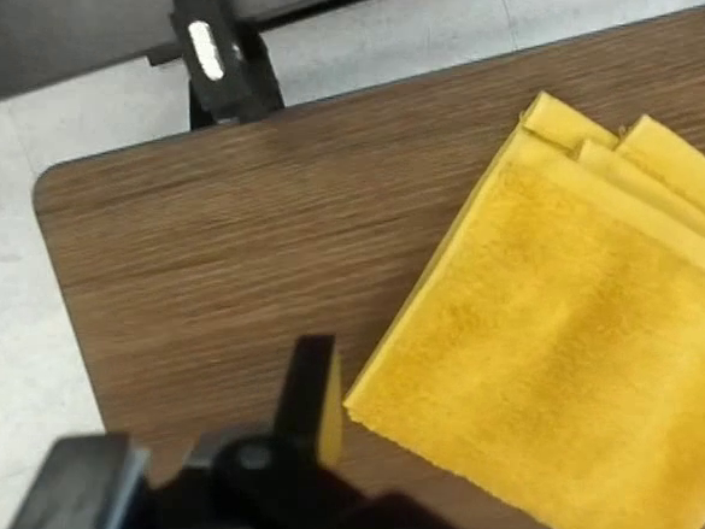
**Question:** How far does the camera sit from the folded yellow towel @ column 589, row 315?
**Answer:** approximately 16.2 in

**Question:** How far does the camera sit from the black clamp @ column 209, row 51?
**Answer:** approximately 11.7 in

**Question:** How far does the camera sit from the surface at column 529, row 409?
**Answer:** approximately 16.5 in

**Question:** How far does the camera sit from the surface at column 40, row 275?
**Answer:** approximately 46.6 in

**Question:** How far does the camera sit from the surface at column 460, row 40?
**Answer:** approximately 44.1 in

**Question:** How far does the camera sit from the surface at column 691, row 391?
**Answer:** approximately 16.4 in

